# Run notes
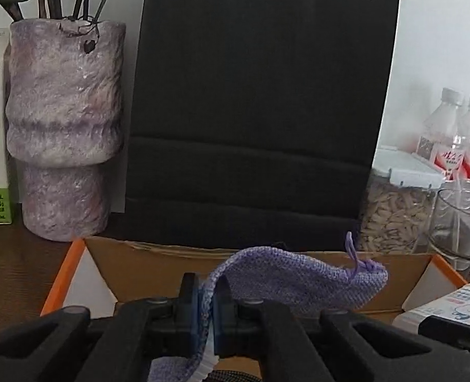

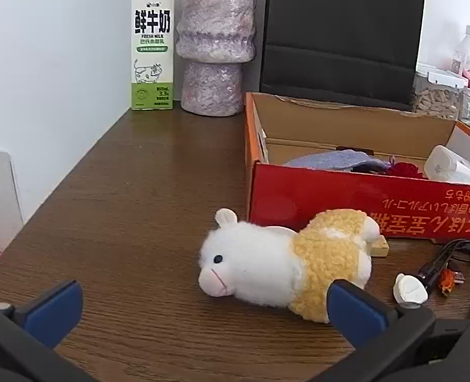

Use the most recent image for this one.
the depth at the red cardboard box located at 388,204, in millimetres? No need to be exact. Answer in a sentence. It's 322 mm away.
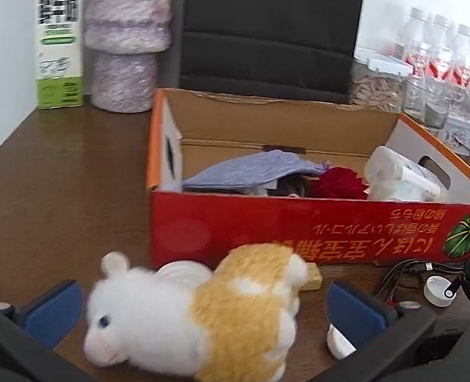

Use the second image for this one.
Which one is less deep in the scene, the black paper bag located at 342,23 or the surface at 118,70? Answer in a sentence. The black paper bag located at 342,23 is nearer.
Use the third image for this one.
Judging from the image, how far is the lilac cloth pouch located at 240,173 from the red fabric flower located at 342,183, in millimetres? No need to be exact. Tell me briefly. Close to 103 mm.
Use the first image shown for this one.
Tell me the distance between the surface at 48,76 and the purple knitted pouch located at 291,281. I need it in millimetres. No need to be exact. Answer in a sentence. It's about 297 mm.
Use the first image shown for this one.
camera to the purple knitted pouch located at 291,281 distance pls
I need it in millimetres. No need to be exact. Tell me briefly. Looks like 151 mm.
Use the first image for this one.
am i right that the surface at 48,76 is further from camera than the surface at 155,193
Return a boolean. false
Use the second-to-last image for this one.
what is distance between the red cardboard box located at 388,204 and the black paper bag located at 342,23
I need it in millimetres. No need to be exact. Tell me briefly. Estimated: 359 mm.
